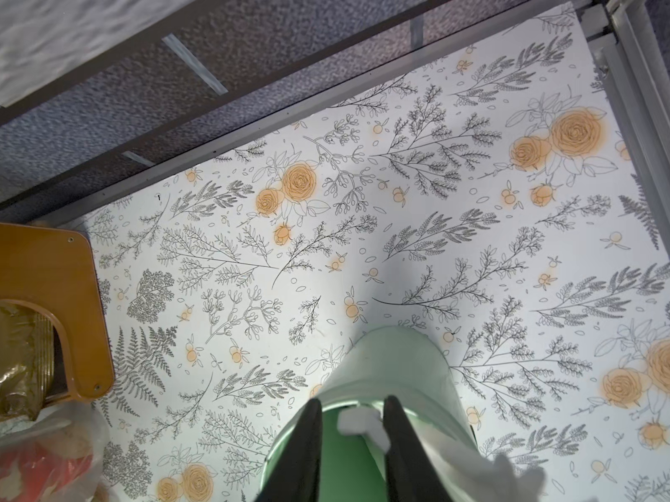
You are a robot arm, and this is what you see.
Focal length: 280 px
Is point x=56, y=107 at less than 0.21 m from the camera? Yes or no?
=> no
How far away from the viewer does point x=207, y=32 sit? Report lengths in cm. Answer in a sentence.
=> The camera is separated from point x=207, y=32 by 24.2 cm.
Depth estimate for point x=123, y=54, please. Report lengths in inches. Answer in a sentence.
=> In this image, the depth of point x=123, y=54 is roughly 9.6 in.
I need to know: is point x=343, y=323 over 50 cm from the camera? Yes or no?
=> no
